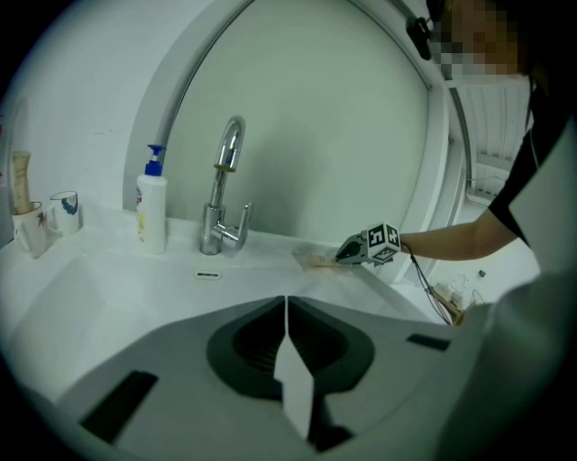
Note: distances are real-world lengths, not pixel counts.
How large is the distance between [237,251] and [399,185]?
1.06m

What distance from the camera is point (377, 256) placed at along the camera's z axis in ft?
1.03

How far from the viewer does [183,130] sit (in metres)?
0.30

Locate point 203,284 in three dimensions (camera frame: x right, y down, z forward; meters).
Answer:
(-0.166, 0.106, 0.231)

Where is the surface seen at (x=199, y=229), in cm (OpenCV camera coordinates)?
(-21.5, -0.3, 29.7)

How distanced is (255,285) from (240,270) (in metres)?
0.05

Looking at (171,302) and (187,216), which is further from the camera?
(187,216)

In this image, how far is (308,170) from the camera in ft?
1.65

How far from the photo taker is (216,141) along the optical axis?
354 mm

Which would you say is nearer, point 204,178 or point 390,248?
point 390,248

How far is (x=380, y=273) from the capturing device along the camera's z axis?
1.06m

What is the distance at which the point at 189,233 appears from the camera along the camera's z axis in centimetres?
28.1

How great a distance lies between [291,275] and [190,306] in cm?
23.2

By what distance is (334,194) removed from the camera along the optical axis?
0.59m

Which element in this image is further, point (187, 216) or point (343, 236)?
point (343, 236)

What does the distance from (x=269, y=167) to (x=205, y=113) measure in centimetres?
27.6

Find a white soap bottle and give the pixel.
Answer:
(151, 212)

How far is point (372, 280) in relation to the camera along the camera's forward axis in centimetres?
40.5
